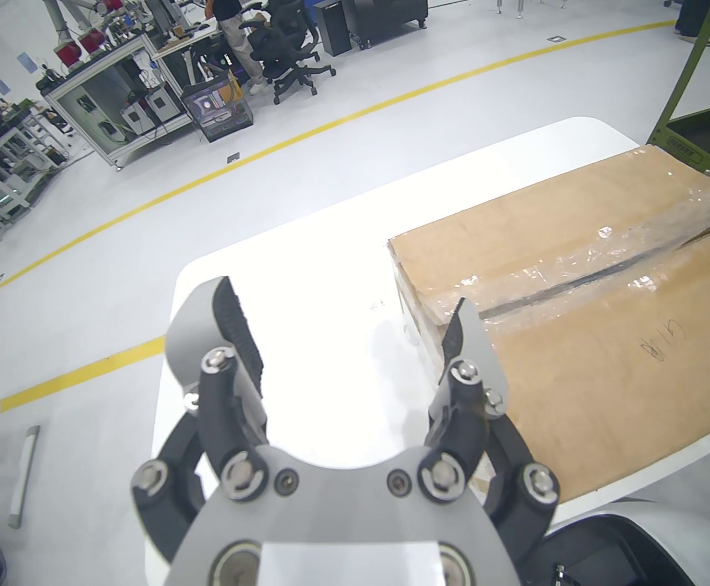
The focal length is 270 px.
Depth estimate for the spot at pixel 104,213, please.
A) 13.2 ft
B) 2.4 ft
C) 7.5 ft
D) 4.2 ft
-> C
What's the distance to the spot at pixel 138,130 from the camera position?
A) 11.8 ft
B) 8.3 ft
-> B
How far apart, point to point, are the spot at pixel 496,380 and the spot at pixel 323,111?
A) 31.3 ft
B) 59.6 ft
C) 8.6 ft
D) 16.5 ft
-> C
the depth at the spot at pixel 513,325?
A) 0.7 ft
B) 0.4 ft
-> A
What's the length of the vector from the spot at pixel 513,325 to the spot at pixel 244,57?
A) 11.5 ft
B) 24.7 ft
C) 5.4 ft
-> A
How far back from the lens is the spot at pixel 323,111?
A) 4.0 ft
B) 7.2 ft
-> B
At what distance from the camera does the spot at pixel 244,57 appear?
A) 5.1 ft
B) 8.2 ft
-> B
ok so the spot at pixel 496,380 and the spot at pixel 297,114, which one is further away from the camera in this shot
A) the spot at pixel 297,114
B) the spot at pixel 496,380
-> A
